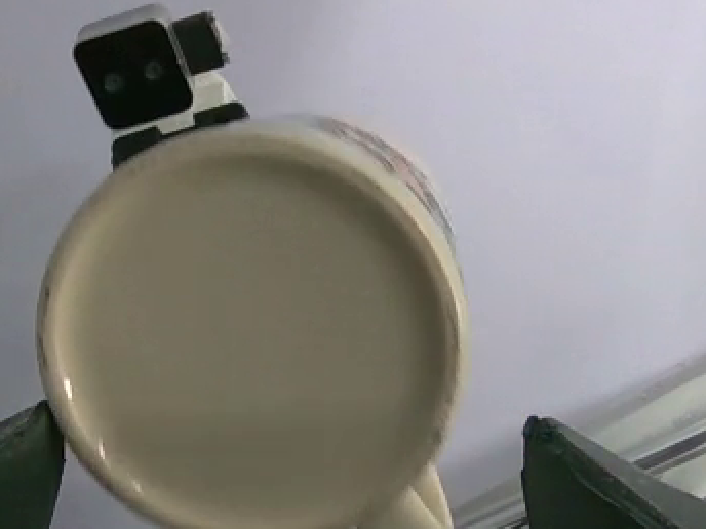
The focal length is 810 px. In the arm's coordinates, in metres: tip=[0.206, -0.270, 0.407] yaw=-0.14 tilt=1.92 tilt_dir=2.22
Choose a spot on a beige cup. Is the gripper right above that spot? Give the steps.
Beige cup: at (253, 308)
Spot straight below the gripper: (191, 477)
Error right in the picture ≈ -0.023 m (measured parallel to the ground, though from here the point appears right of the landing spot)
Error up in the picture ≈ -0.012 m (measured parallel to the ground, though from here the point appears above the landing spot)
Picture right, in the arm's axes = (cos(yaw), sin(yaw)) = (cos(-0.14), sin(-0.14)) = (0.990, -0.140)
Picture up, in the arm's axes = (-sin(yaw), cos(yaw)) = (0.140, 0.990)
Move = error right * picture right + error up * picture up = -0.023 * (0.990, -0.140) + (-0.012) * (0.140, 0.990) = (-0.024, -0.009) m
New position = tip + move = (0.206, -0.270) + (-0.024, -0.009) = (0.182, -0.279) m
Distance to move = sqrt((-0.024)^2 + (-0.009)^2) = 0.026 m
Lined up (within 0.02 m)? 0.026 >= 0.02, so no
